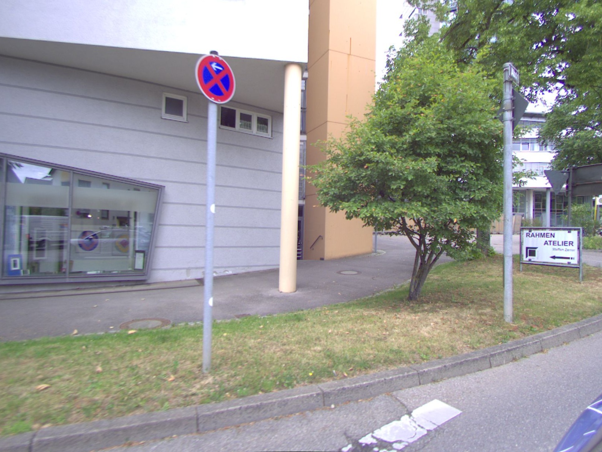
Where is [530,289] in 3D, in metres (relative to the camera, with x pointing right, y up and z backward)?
(4.25, -1.13, -6.95)

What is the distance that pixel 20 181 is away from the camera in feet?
28.5

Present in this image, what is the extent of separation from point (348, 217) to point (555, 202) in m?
69.0

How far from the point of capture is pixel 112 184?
9519 mm

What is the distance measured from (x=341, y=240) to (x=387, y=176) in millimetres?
8950

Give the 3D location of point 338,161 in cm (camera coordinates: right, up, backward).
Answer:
(63, 103, -622)

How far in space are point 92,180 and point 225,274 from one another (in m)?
4.22

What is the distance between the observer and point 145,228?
9865 millimetres

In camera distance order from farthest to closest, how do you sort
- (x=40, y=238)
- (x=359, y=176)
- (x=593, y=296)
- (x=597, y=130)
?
(x=597, y=130)
(x=40, y=238)
(x=593, y=296)
(x=359, y=176)

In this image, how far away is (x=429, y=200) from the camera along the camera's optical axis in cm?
556

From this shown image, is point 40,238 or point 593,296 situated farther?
point 40,238

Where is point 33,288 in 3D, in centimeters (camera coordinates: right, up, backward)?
(-628, -141, -877)

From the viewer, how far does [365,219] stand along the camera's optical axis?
569cm

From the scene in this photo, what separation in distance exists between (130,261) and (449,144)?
826 centimetres

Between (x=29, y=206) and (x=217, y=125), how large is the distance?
26.4 ft

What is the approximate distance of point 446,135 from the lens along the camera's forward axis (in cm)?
544

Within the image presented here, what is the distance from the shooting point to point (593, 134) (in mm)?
17866

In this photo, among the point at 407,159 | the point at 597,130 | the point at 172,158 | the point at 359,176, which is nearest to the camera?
the point at 407,159

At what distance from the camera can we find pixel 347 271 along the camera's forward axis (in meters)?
10.9

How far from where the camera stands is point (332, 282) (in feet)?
30.9

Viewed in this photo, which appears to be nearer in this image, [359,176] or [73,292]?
[359,176]

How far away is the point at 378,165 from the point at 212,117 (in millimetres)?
2719
